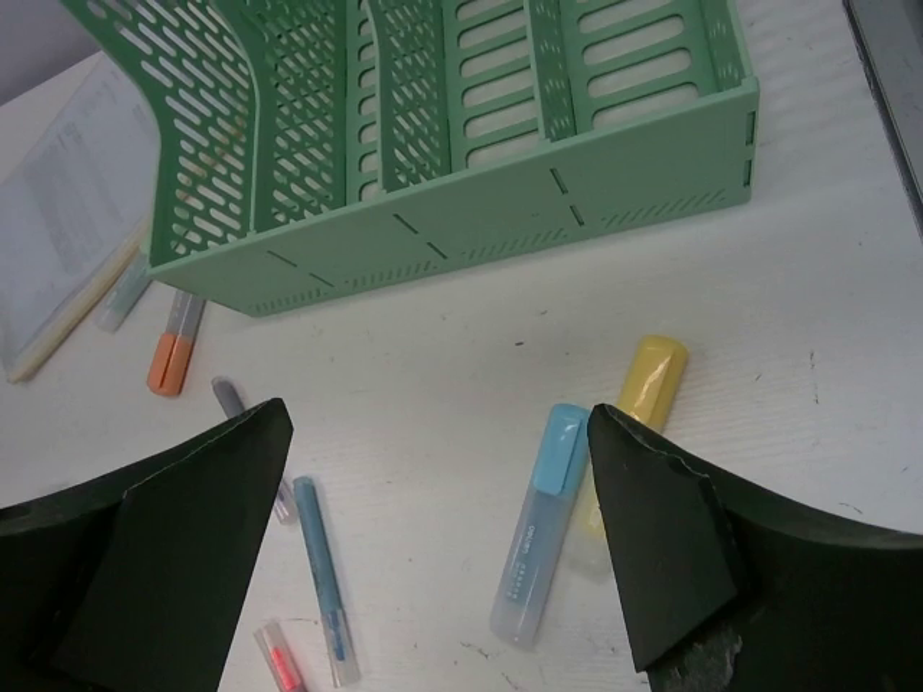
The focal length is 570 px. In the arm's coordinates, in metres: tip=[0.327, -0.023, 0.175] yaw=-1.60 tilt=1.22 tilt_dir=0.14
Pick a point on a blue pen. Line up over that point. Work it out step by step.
Blue pen: pixel (558, 469)
Spot straight below the gripper: (573, 468)
Error right in the image ~ -0.008 m
Error up in the image ~ 0.001 m
Image right, in the arm's axes = (cos(yaw), sin(yaw)) = (cos(-1.60), sin(-1.60)) = (-0.029, -1.000)
Image up, in the arm's axes = (-sin(yaw), cos(yaw)) = (1.000, -0.029)
Move = error right * image right + error up * image up = -0.008 * (-0.029, -1.000) + 0.001 * (1.000, -0.029) = (0.001, 0.008) m
Goal = tip + move = (0.327, -0.023) + (0.001, 0.008) = (0.328, -0.015) m
Distance to move = sqrt(0.001**2 + 0.008**2) = 0.008 m
Lined up before the move (within 0.02 m)? 0.008 < 0.02, so yes
